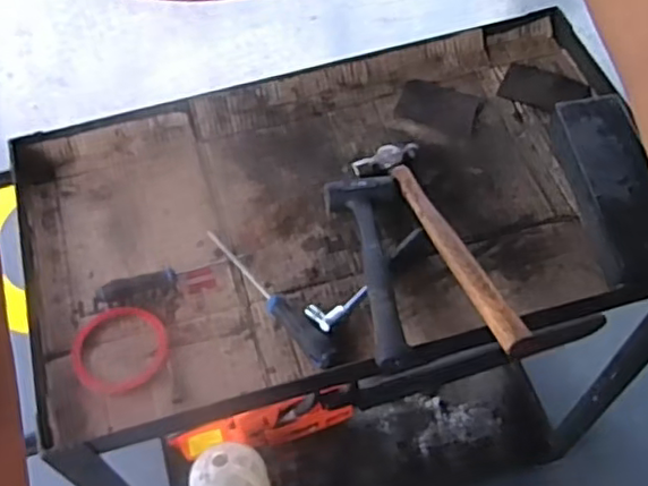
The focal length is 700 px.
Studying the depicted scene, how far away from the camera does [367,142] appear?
98.0 cm

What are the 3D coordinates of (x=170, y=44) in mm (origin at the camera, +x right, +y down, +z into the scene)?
(-503, -648, 2304)

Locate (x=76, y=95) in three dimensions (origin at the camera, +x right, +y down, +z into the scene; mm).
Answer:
(-790, -470, 2226)

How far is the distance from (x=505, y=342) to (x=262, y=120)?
472 mm

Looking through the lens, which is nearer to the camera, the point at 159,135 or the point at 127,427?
the point at 127,427

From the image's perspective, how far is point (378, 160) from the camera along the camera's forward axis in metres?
0.934

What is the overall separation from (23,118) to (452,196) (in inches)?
66.96

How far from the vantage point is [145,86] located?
221.8cm

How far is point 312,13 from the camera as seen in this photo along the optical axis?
7.625ft

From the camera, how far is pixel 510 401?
1.546 meters

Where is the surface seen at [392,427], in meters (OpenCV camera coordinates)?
(0.149, 0.401, 1.505)

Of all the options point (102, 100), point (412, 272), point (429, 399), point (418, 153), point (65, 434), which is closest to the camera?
point (65, 434)

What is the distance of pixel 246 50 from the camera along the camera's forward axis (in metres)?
2.331

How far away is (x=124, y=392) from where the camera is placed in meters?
0.788

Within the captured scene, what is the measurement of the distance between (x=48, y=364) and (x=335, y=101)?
529 mm

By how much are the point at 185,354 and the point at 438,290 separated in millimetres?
310

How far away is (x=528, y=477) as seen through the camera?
146.0cm

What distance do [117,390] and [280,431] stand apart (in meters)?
0.693

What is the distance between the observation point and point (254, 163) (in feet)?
3.171

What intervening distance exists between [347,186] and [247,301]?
199 mm

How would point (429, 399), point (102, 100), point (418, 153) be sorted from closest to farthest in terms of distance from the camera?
point (418, 153), point (429, 399), point (102, 100)

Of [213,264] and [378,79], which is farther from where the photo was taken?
[378,79]
